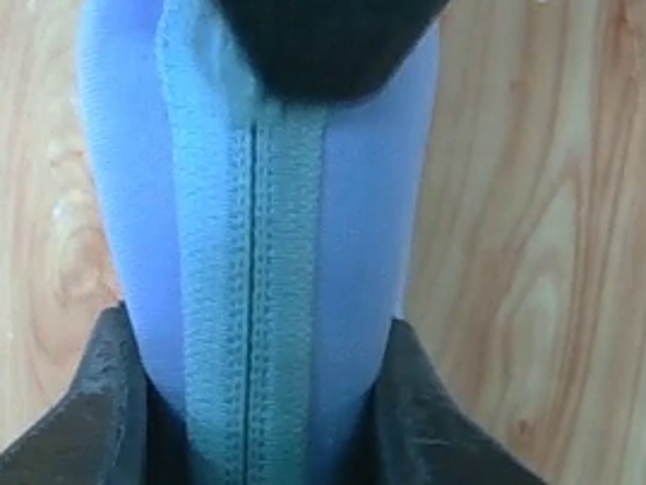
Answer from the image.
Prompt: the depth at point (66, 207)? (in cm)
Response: About 20.8 cm from the camera.

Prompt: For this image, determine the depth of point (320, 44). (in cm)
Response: The camera is 8.6 cm from point (320, 44).

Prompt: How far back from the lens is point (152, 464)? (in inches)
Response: 3.9 in or so.

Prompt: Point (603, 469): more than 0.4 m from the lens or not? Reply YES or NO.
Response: NO

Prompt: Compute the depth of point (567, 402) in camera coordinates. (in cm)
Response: Looks like 17.2 cm.

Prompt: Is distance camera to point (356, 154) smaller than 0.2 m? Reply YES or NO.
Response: YES

